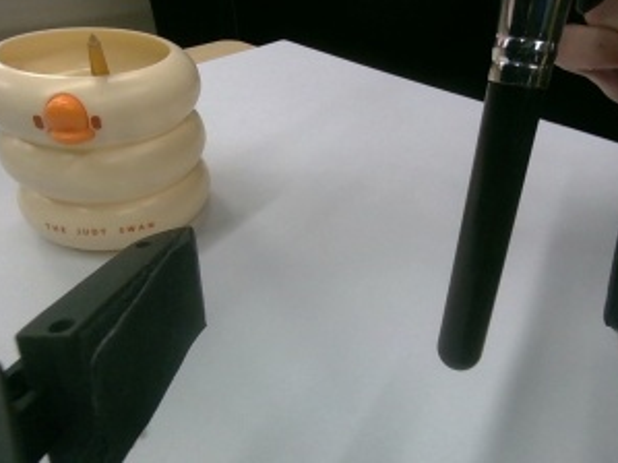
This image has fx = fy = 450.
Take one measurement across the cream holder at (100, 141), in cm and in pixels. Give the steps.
Physical span ≈ 12.9 cm
Edges: (80, 27), (99, 249)
Span in the image = sqrt((99 - 80)^2 + (249 - 27)^2) = 223 px
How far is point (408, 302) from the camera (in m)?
0.247
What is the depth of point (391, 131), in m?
0.420
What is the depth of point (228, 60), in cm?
52.7
